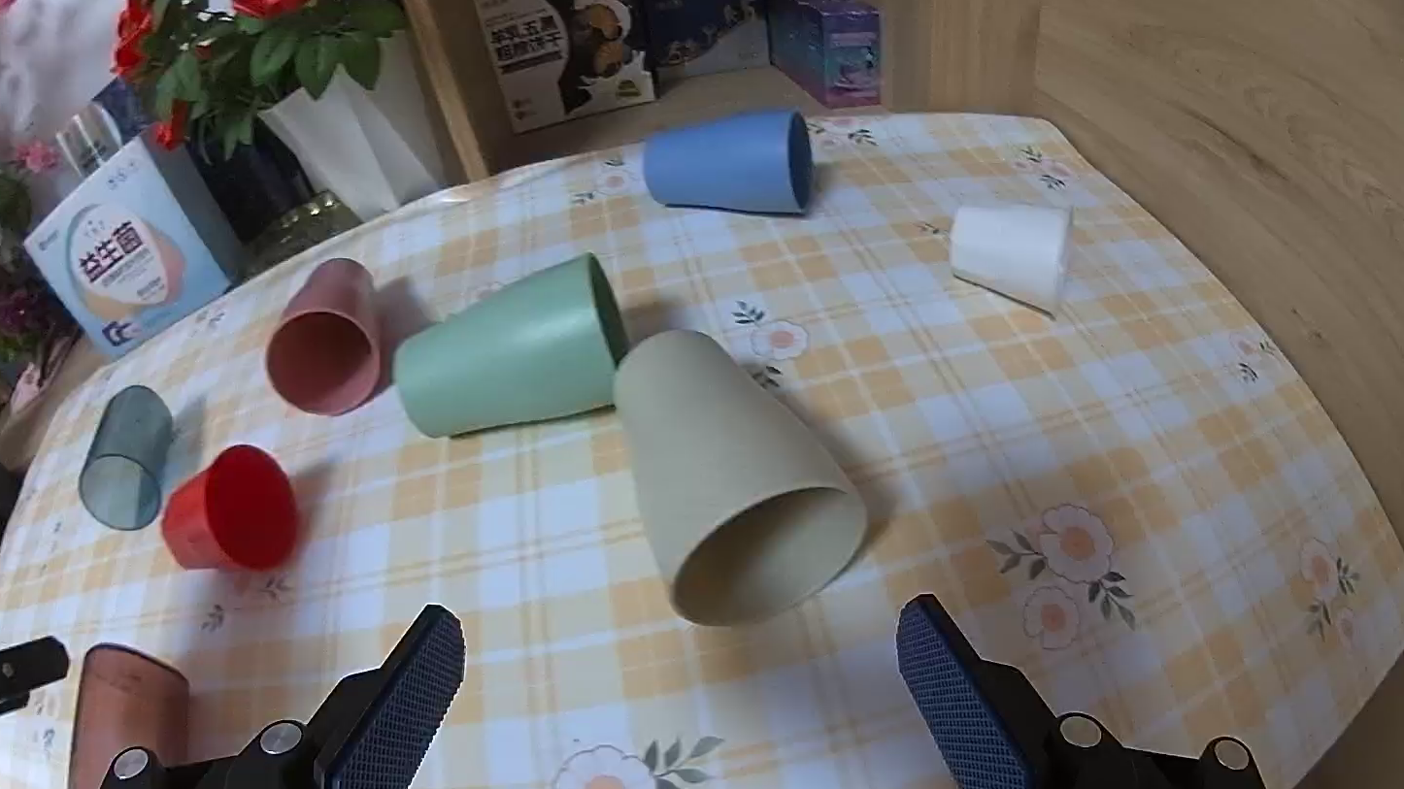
> In 'from the camera, the beige cup @ (757, 544) is on the ___ of the red cup @ (234, 517)', which option is correct, right or left?
right
> After a quarter turn clockwise of the image, which of the blue cup @ (752, 163) or the green cup @ (536, 351) lies closer to the right edge?
the blue cup
> If a pointer landed on the blue cup @ (752, 163) when it was meant for the red cup @ (234, 517), which direction would correct it, left or right?
left
> Advising a photographer using on-camera flash on two matching objects: which risks being underexposed, the blue cup @ (752, 163) or the beige cup @ (757, 544)?
the blue cup
